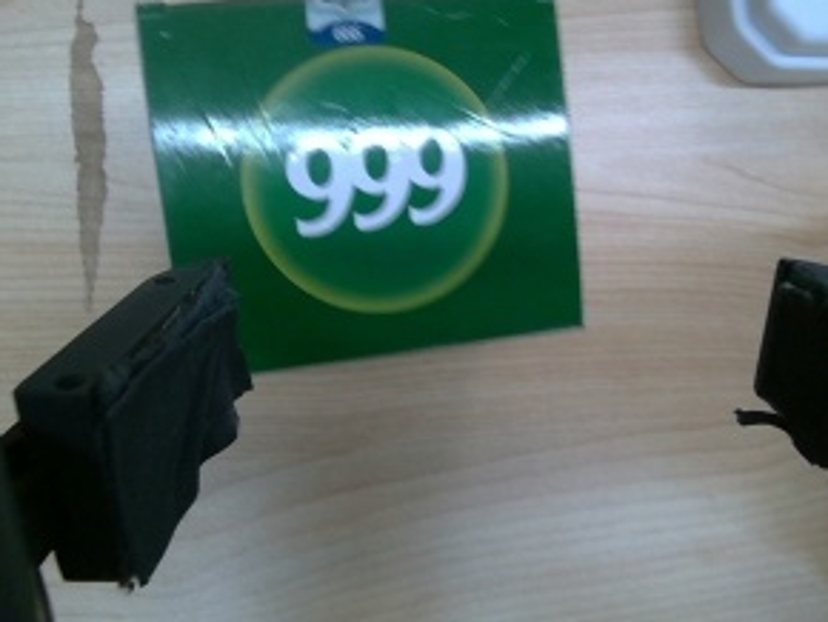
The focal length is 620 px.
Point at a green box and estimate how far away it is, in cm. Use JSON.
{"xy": [358, 109], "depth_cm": 12.5}
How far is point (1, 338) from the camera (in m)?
0.187
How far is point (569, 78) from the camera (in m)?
0.211
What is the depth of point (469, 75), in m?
0.128
